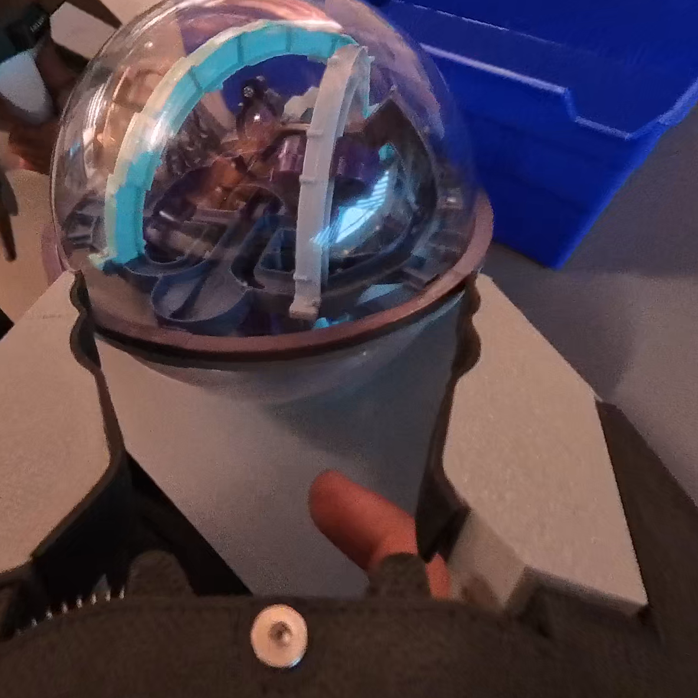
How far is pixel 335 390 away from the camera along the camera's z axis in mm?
238

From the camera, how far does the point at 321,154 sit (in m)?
0.116

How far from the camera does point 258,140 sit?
126 mm

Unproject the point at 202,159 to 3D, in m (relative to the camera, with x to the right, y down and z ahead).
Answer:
(-0.042, -0.054, 0.124)

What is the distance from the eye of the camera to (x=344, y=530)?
13.2cm

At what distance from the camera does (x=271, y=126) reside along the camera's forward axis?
4.96 inches

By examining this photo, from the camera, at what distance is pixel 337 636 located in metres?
0.053

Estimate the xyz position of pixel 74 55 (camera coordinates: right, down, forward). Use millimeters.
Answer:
(-143, -152, 213)

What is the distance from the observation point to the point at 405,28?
0.383 meters

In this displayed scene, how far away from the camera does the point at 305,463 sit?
0.731ft

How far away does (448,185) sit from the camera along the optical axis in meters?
0.142

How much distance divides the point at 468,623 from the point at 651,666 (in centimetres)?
2.0

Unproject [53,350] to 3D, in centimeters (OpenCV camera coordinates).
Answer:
(-6.0, 0.0, 8.8)
